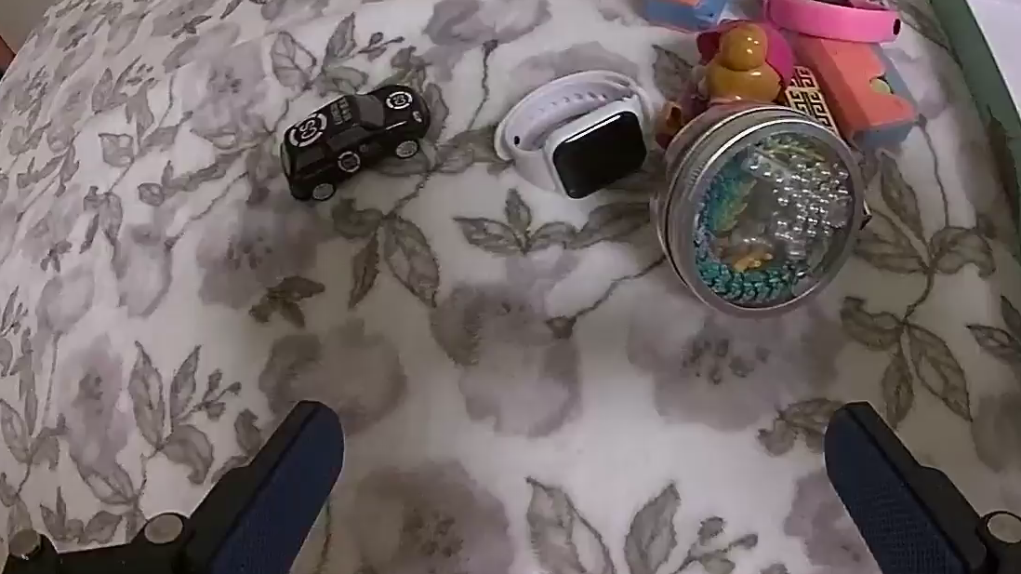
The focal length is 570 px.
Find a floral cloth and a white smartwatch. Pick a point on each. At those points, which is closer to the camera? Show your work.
Floral cloth: at (585, 563), depth ≈ 16.7 cm
White smartwatch: at (575, 135), depth ≈ 20.5 cm
Depths: 16.7 < 20.5
Answer: floral cloth
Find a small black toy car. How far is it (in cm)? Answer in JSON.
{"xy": [358, 130], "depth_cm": 22.7}
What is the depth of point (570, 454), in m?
0.184
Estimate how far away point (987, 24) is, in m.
0.252
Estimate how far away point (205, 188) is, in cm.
25.2
